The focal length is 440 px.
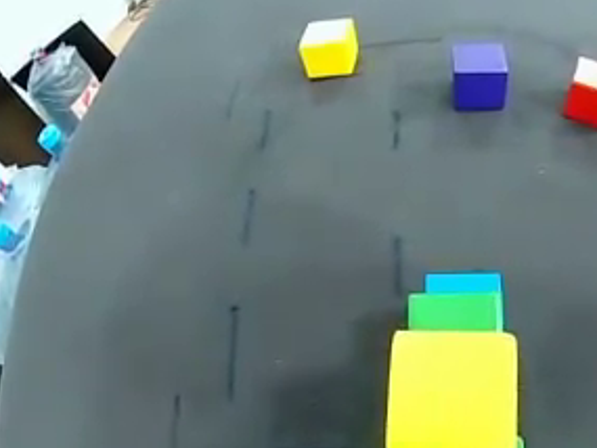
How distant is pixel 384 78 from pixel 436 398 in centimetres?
24.0

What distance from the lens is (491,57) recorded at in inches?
8.93

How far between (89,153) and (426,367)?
35.6cm

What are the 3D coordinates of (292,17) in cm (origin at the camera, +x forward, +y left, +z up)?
(36.2, 1.9, 18.2)

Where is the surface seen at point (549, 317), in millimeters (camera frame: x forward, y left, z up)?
(170, -111, -39)

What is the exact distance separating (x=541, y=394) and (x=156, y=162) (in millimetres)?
285

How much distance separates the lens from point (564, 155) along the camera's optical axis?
21.3cm

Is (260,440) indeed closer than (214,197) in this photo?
Yes

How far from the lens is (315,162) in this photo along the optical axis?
25.8 centimetres

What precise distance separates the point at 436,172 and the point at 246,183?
11.1 cm

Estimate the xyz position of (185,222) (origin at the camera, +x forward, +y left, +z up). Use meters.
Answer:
(0.268, 0.070, 0.003)

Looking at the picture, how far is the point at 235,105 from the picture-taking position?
1.027 ft

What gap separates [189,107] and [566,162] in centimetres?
26.6

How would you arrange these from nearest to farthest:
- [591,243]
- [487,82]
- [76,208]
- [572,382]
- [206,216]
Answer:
[572,382] < [591,243] < [487,82] < [206,216] < [76,208]

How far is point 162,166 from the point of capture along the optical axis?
12.02 inches

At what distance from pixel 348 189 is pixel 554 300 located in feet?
0.400

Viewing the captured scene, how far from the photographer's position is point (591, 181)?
19.9 cm

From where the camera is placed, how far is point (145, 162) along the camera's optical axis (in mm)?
316

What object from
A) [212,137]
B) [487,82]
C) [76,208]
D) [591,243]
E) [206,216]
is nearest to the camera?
[591,243]

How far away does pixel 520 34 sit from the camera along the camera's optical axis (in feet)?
0.913

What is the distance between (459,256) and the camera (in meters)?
0.200

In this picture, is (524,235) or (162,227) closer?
(524,235)

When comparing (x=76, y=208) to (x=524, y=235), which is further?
(x=76, y=208)
